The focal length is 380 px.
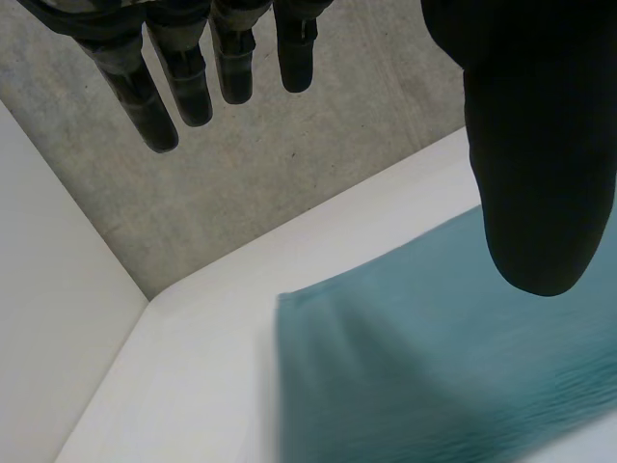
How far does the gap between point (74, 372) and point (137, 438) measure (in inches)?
6.53

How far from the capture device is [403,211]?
53.3 centimetres

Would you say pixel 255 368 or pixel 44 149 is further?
pixel 44 149

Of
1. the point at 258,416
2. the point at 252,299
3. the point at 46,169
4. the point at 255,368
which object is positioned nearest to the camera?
the point at 258,416

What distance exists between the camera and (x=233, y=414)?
28.9 centimetres

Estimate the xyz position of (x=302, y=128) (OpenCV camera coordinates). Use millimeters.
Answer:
(-12, -182, 649)

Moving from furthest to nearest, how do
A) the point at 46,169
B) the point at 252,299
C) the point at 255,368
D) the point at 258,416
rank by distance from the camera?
the point at 46,169 > the point at 252,299 > the point at 255,368 > the point at 258,416

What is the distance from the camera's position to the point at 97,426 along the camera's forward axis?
0.37 meters

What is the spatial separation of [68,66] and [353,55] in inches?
17.61

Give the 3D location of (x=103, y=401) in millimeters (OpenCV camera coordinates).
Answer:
(-226, 184, 412)

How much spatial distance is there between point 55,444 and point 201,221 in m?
0.38

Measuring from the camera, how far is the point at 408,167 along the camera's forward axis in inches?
25.59

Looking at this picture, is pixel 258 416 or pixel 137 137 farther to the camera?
pixel 137 137

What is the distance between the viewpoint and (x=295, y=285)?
1.559ft

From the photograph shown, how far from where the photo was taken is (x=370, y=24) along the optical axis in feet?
2.03

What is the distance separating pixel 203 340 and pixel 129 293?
26.6 centimetres

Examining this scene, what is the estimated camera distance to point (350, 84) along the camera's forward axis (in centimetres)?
64.0

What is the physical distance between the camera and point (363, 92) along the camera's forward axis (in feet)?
2.12

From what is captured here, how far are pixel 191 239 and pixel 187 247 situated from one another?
0.02 meters

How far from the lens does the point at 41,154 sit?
60.2 cm

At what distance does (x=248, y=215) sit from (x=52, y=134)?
33.5 cm

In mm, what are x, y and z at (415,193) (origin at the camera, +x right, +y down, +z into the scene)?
(159, -62, 564)

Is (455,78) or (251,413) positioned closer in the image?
(251,413)
